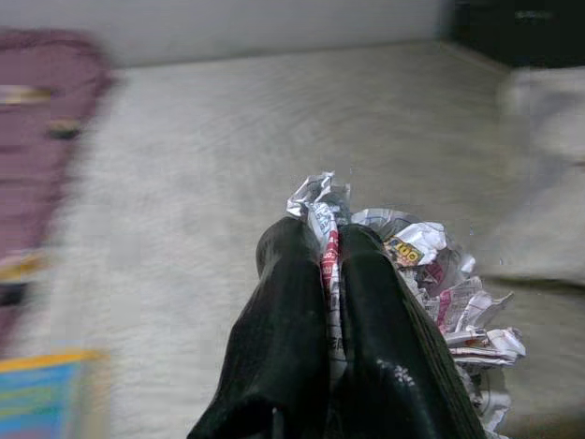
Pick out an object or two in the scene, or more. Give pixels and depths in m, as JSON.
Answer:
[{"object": "crumpled foil snack wrapper", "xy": [431, 277], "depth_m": 0.102}]

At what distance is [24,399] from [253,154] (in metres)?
0.546

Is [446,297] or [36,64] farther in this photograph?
[36,64]

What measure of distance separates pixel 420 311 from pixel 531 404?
0.425 m

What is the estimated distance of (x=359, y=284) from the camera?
2.55 inches

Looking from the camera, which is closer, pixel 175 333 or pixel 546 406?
pixel 546 406

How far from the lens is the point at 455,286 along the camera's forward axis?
0.103 m

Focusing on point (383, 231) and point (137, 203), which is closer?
point (383, 231)

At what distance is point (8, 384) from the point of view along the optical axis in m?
0.411

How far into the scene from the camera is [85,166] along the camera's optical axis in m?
0.789

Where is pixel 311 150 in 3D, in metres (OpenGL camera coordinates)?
(0.039, 0.145, -0.799)

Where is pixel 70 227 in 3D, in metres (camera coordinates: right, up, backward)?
(-0.372, -0.014, -0.632)

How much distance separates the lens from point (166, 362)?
43.5 centimetres

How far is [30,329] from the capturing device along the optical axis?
1.565 ft

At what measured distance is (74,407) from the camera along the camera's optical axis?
1.299 ft

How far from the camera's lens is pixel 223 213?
642 mm

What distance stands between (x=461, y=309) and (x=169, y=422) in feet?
1.236

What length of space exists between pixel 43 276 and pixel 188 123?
0.498 m
